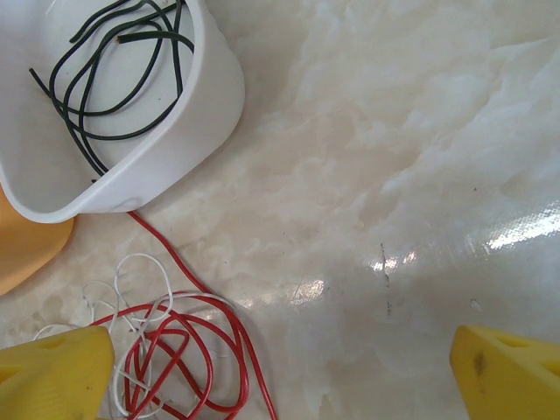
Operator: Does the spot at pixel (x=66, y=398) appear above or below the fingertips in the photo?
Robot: Below.
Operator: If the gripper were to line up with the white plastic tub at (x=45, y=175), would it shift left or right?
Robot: Left.
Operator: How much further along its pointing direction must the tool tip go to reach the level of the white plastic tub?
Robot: Around 149 mm.
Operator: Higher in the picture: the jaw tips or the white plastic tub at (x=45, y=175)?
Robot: The white plastic tub at (x=45, y=175).
